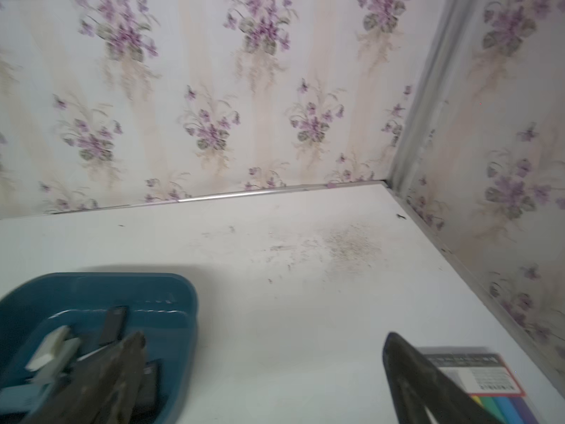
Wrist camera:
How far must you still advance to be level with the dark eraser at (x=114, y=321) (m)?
About 0.159 m.

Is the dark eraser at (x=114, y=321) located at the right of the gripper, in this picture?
No.

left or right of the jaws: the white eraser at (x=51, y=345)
Left.

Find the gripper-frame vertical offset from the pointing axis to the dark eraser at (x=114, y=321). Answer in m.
0.179 m down.

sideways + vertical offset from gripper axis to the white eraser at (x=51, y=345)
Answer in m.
0.249 m to the left and 0.171 m down.

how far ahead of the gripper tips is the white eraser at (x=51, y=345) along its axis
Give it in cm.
About 12.1 cm.

